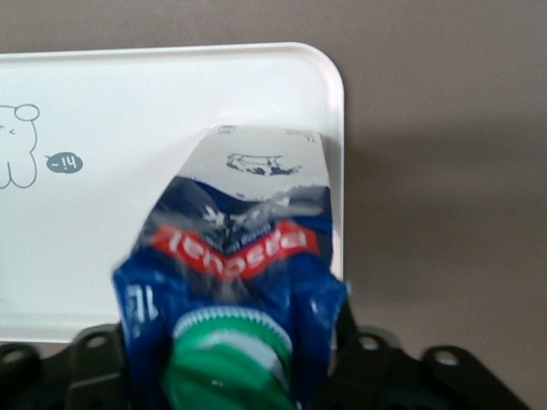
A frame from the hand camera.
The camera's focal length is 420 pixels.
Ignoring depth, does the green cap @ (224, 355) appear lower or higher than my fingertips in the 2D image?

lower

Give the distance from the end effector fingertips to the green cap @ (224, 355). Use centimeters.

7.1 cm

